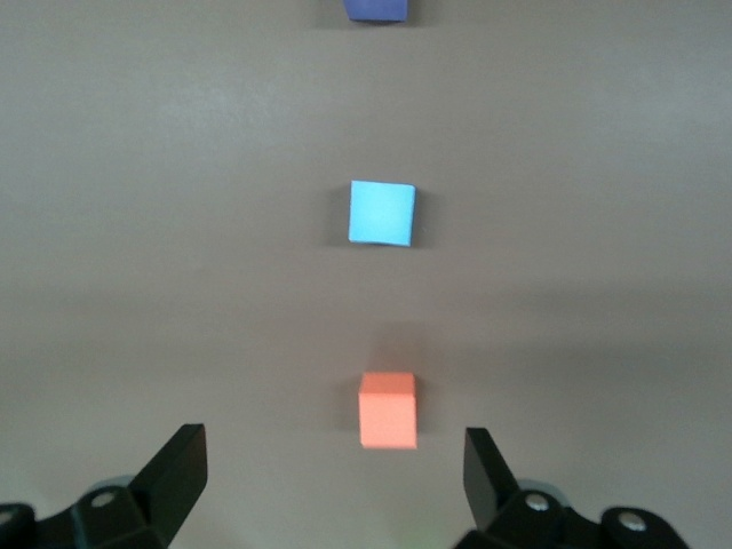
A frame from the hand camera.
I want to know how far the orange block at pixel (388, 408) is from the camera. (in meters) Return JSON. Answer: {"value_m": 0.485}
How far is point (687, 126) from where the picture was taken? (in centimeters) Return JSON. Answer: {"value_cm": 45.5}
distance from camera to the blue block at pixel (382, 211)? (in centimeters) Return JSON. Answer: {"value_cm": 44.6}
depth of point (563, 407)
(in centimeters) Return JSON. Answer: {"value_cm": 53.0}
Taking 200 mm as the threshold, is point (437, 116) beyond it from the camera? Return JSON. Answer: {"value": true}
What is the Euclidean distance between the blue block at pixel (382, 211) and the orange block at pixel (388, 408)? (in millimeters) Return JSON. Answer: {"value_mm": 215}
